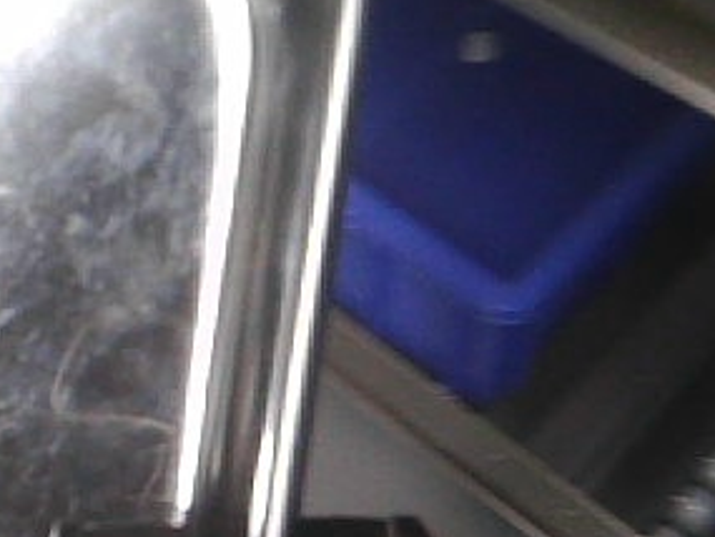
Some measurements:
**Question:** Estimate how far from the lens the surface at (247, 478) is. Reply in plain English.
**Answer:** Relative to the camera, the surface at (247, 478) sits at a depth of 123 millimetres.

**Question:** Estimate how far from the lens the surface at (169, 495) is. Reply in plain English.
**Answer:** Relative to the camera, the surface at (169, 495) sits at a depth of 148 millimetres.

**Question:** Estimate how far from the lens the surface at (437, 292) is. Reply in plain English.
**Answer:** Relative to the camera, the surface at (437, 292) sits at a depth of 836 millimetres.

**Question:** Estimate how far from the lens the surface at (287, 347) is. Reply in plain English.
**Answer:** Relative to the camera, the surface at (287, 347) sits at a depth of 125 millimetres.

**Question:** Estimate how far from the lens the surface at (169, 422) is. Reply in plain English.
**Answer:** Relative to the camera, the surface at (169, 422) sits at a depth of 150 millimetres.

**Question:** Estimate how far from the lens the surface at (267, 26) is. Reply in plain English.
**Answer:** Relative to the camera, the surface at (267, 26) sits at a depth of 153 millimetres.

